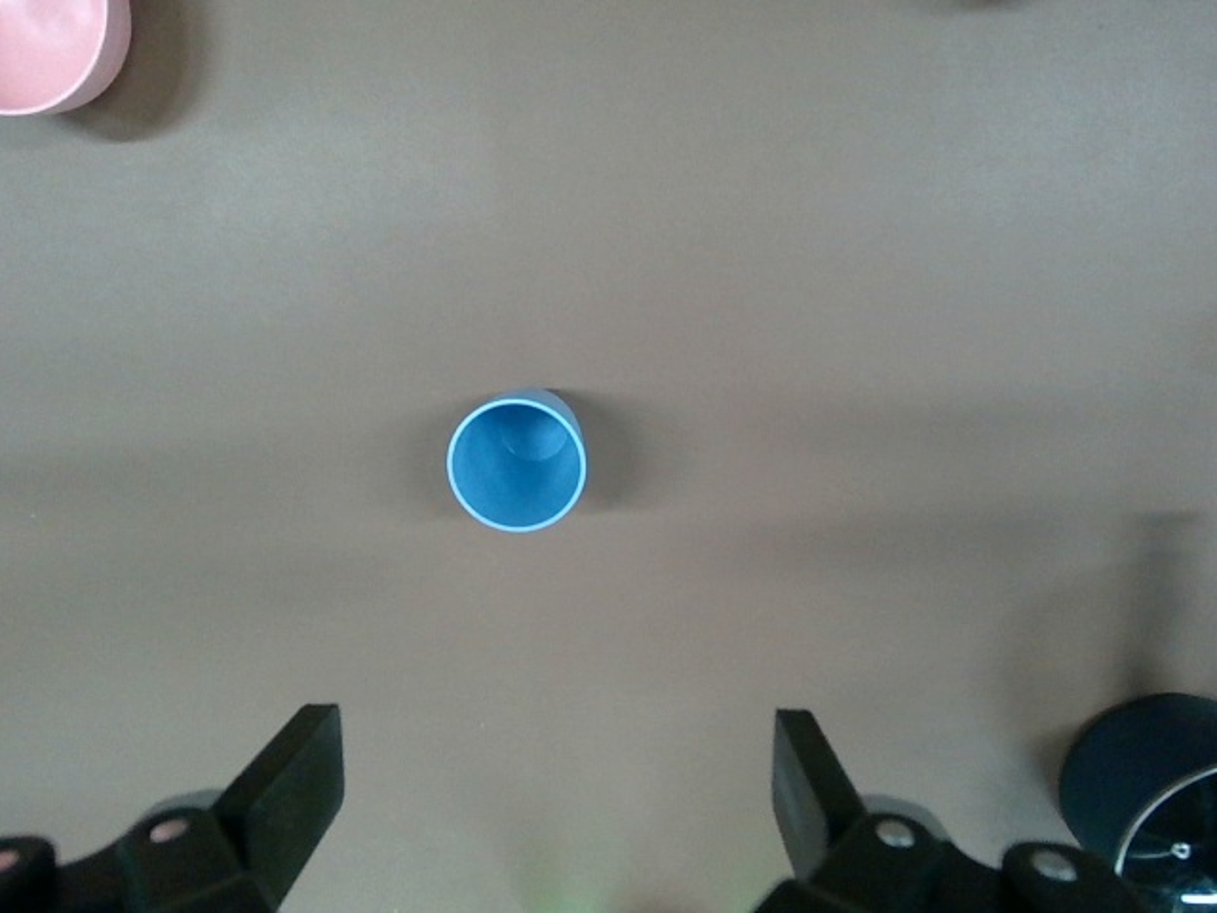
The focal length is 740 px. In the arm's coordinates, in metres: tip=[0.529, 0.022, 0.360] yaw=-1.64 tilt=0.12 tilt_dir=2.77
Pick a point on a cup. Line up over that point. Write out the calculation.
Cup: pixel (518, 457)
Where the gripper would land: (611, 424)
Offset right in the picture ≈ -0.065 m
Offset up in the picture ≈ -0.022 m
Picture right, in the arm's axes = (cos(yaw), sin(yaw)) = (cos(-1.64), sin(-1.64)) = (-0.069, -0.998)
Picture up, in the arm's axes = (-sin(yaw), cos(yaw)) = (0.998, -0.069)
Move = offset right * picture right + offset up * picture up = -0.065 * (-0.069, -0.998) + (-0.022) * (0.998, -0.069) = (-0.017, 0.066) m
New position = tip + move = (0.529, 0.022) + (-0.017, 0.066) = (0.512, 0.088) m
Length of the move = sqrt((-0.017)^2 + 0.066^2) = 0.068 m
Lined up already (within 0.02 m)? 0.068 >= 0.02, so no
